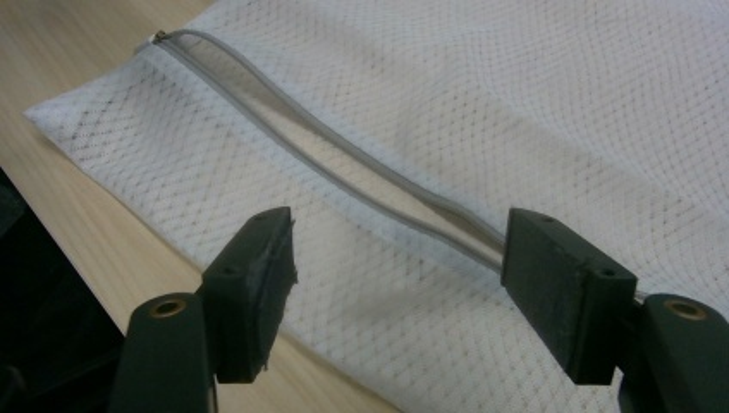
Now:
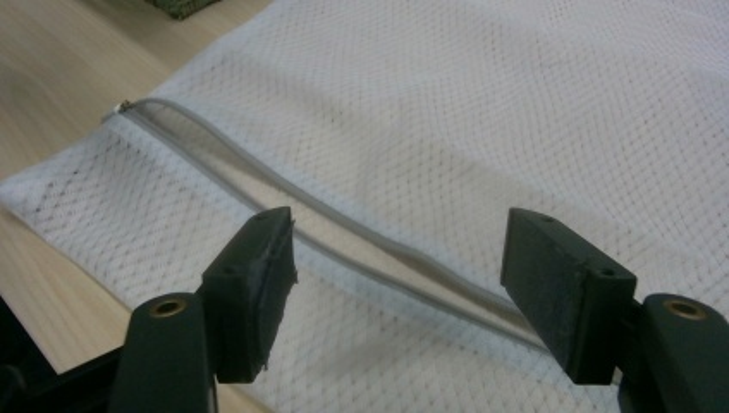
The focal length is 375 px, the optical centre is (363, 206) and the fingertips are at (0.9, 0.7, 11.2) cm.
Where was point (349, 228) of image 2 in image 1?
[388, 177]
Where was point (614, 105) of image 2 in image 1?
[673, 69]
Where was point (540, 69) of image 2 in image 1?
[595, 26]
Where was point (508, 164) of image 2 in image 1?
[554, 123]
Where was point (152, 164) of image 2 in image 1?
[188, 98]
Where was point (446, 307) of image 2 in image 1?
[486, 261]
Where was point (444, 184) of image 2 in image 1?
[487, 139]
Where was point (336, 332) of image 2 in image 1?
[373, 279]
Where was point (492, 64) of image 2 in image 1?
[543, 18]
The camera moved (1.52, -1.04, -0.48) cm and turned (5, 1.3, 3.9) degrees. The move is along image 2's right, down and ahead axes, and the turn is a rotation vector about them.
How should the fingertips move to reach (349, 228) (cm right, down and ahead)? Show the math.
Same point in image 1: (388, 177)
Lens distortion: small
Corrected for the turn = (388, 177) rotated by (-5, -1.3, -3.9) degrees = (378, 208)
Shift in x = 378 - 349 = 29 px
Pixels from centre = 378 - 363 = 15 px
Depth = (focal length · move right - pixels from centre · move ahead) / shift = (375 · 1.52 - 15 · (-0.48)) / 29 = (570 - (-7.2)) / 29 = 577.2 / 29 = 19.9 cm
Right of the camera = (x - centre x) · depth / focal length = (349 - 363) · 19.9 / 375 = -0.7 cm
Down from the camera = (y - centre y) · depth / focal length = (228 - 206) · 19.9 / 375 = 1.2 cm
Offset = (right, down, depth) - fingertips = (-0.7, 1.2, 19.9) - (0.9, 0.7, 11.2) = (-1.6, 0.5, 8.7) cm
Between the fingers? no
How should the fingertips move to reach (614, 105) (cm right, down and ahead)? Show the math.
Same point in image 1: (673, 69)
Lens distortion: small
Corrected for the turn = (673, 69) rotated by (-5, -1.3, -3.9) degrees = (642, 88)
Shift in x = 642 - 614 = 28 px
Pixels from centre = 642 - 363 = 279 px
Depth = (focal length · move right - pixels from centre · move ahead) / shift = (375 · 1.52 - 279 · (-0.48)) / 28 = (570 - (-133.92)) / 28 = 703.92 / 28 = 25.1 cm
Right of the camera ≈ 17.0 cm
Down from the camera ≈ -6.8 cm
Offset = (right, down, depth) - fingertips = (17.0, -6.8, 25.1) - (0.9, 0.7, 11.2) = (16.1, -7.5, 13.9) cm
Between the fingers? no
